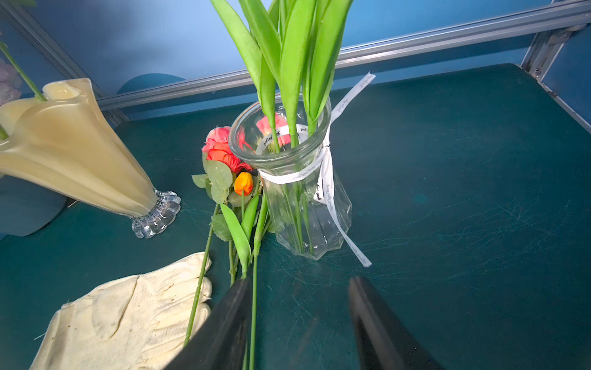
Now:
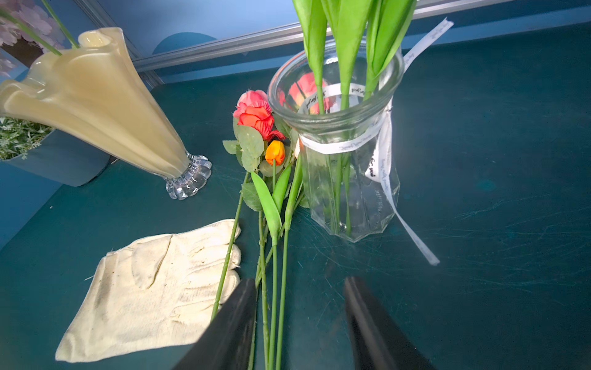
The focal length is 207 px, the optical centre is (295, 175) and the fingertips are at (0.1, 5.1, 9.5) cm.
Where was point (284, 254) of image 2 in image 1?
[254, 280]
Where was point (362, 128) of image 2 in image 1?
[306, 161]
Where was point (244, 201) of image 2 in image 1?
[214, 232]
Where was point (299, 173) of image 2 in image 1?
[265, 201]
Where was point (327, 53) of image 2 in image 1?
[278, 101]
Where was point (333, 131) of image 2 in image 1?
[284, 165]
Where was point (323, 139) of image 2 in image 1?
[276, 172]
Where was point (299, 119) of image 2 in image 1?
[255, 159]
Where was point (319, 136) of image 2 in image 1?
[273, 170]
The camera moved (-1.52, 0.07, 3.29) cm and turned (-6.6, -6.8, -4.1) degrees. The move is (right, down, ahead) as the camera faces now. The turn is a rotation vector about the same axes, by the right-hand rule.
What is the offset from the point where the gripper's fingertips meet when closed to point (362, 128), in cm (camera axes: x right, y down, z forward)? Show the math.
Match in image 1: (306, 161)
Lens distortion: small
With the camera's turn undone = (306, 161) rotated by (6.6, 6.8, 4.1) degrees = (333, 138)
Disparity in x = 333 − 362 = -29 px
Pixels from centre = 333 − 295 = 38 px
Depth = (focal length × move right − pixels from centre × move ahead) ÷ disparity = (207 × (-1.52) − 38 × 3.29) ÷ (-29) = (-314.64 − 125.02) ÷ (-29) = -439.66 ÷ (-29) = 15.2 cm
Right of the camera ≈ 4.9 cm
Down from the camera ≈ -3.2 cm
From the fingertips = (right, down, depth) − fingertips = (4.9, -3.2, 15.2) − (0.1, 5.1, 9.5) = (4.8, -8.3, 5.7) cm
Between the fingers? no
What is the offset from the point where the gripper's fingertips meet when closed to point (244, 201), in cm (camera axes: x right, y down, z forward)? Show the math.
Match in image 1: (214, 232)
Lens distortion: small
With the camera's turn undone = (214, 232) rotated by (6.6, 6.8, 4.1) degrees = (240, 201)
Disparity in x = 240 − 244 = -4 px, too small to triangulate
Estimated depth ≈ 32.1 cm
Right of the camera ≈ -7.9 cm
Down from the camera ≈ 3.8 cm
From the fingertips = (right, down, depth) − fingertips = (-7.9, 3.8, 32.1) − (0.1, 5.1, 9.5) = (-8.0, -1.3, 22.6) cm
Between the fingers? no
